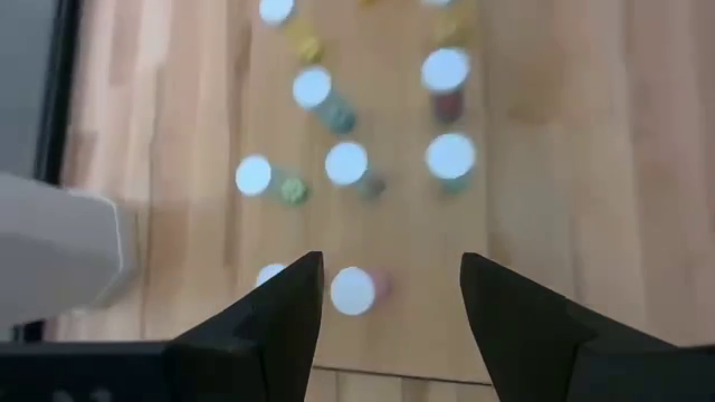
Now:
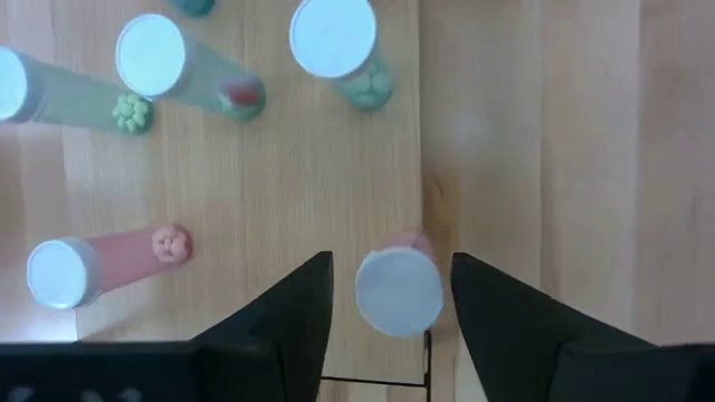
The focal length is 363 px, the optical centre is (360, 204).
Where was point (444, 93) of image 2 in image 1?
[496, 184]
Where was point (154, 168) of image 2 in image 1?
[304, 226]
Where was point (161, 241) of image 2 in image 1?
hidden
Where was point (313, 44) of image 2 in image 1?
[438, 164]
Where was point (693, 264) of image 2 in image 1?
[686, 310]
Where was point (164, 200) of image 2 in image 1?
[309, 247]
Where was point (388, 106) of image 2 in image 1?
[464, 193]
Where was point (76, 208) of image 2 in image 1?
[246, 250]
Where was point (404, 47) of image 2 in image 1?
[475, 158]
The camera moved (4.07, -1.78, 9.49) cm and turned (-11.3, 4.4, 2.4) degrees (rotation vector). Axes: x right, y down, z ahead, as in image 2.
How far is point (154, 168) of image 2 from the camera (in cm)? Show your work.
Match in image 1: (304, 226)
Lens distortion: small
Corrected for the turn = (304, 226) rotated by (11.3, -4.4, -2.4) degrees = (274, 157)
Shift in x = 274 − 154 = 120 px
Pixels from centre = 274 − 360 = -86 px
Depth = (focal length × move right − pixels from centre × move ahead) / shift = (363 × 4.07 − (-86) × 9.49) / 120 = (1477.41 − (-816.14)) / 120 = 2293.55 / 120 = 19.1 cm
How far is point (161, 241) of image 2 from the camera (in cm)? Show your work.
Match in image 1: hidden, so can't triangulate
Depth by eye ≈ 18.1 cm
